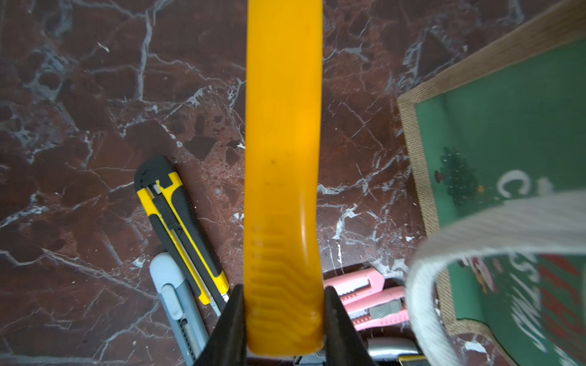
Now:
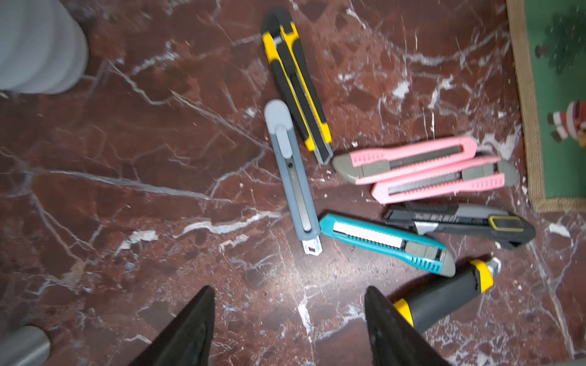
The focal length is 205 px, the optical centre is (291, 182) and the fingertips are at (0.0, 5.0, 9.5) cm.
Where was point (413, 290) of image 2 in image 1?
out of view
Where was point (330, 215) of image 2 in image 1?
out of view
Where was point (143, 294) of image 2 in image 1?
out of view
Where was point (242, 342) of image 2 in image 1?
out of view
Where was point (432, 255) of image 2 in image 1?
out of view
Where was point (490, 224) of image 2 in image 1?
[400, 364]
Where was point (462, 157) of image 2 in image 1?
[369, 293]
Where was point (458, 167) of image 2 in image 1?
[365, 306]
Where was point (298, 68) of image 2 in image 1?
[180, 221]
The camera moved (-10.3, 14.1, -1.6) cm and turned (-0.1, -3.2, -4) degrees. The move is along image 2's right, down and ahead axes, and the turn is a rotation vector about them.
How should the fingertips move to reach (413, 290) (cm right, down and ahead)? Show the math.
Same point in image 1: out of view, so can't triangulate
Depth by eye ~ 24.4 cm
Right of the camera ~ 14.5 cm
Down from the camera ~ 12.1 cm
Offset = (right, down, depth) - fingertips = (14.5, 12.1, 24.4) - (0.0, 5.0, 9.5) = (14.5, 7.1, 14.9) cm
Between the fingers? no
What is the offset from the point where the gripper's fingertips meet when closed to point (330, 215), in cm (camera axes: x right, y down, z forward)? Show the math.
Same point in image 1: out of view, so can't triangulate
Depth by eye ~ 22.9 cm
Right of the camera ~ 4.3 cm
Down from the camera ~ 3.5 cm
Offset = (right, down, depth) - fingertips = (4.3, 3.5, 22.9) - (0.0, 5.0, 9.5) = (4.3, -1.5, 13.4) cm
Between the fingers? no
